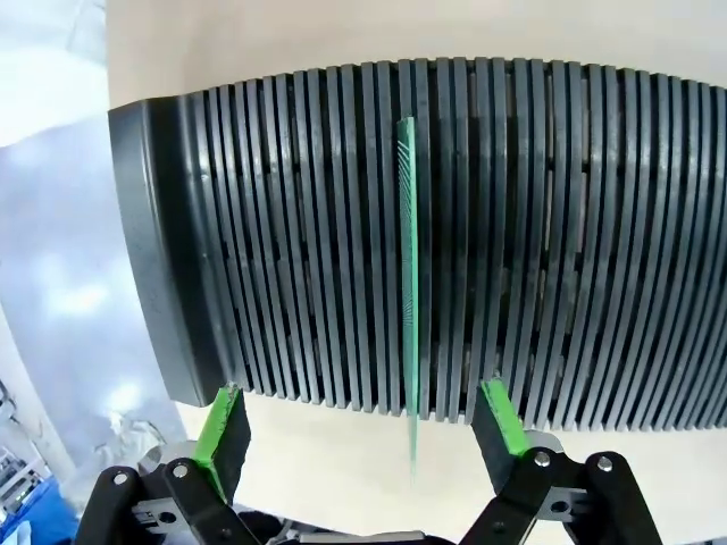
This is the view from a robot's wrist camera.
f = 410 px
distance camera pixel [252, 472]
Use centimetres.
30.5

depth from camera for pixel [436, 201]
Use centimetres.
17.3

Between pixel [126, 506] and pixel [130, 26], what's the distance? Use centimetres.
26.6

